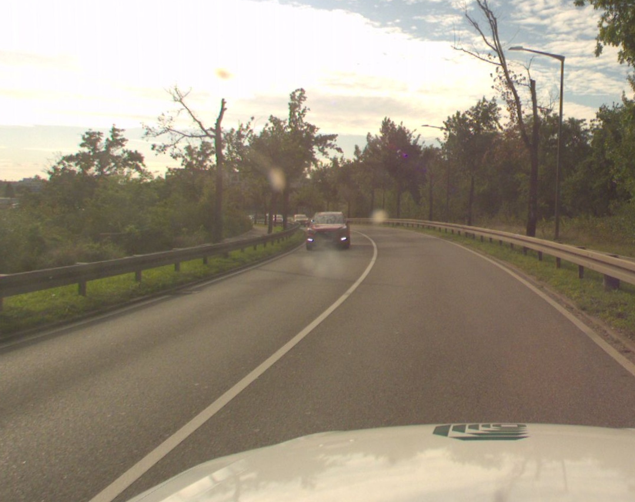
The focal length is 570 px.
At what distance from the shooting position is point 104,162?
3598 centimetres

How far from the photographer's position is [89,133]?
123ft

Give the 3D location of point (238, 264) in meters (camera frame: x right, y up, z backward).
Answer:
(-2.13, -0.37, -18.51)

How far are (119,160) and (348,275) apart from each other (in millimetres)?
25332

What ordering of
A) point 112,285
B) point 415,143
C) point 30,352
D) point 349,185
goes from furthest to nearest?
point 349,185, point 415,143, point 112,285, point 30,352

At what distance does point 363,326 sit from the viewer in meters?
8.07

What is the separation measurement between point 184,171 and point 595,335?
40266 millimetres

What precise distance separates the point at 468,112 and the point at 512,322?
83.0ft

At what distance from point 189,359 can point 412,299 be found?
4.58 meters

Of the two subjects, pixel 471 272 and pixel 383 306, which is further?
pixel 471 272

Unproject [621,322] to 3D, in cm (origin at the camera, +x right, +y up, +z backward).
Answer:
(368, -90, -634)

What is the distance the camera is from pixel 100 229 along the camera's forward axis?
76.3 feet

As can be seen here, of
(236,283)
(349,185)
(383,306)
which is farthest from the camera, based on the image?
(349,185)

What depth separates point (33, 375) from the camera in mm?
6735

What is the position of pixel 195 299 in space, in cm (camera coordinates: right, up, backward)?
(-220, -91, -1234)

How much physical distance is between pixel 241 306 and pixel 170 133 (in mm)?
11988

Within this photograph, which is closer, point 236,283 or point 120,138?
point 236,283

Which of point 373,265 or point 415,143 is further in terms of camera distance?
point 415,143

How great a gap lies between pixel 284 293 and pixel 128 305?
8.92ft

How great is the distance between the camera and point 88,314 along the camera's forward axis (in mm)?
10486

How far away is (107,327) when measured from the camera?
31.1 ft

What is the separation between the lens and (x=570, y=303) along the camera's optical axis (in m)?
8.42

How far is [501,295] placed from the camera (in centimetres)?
991
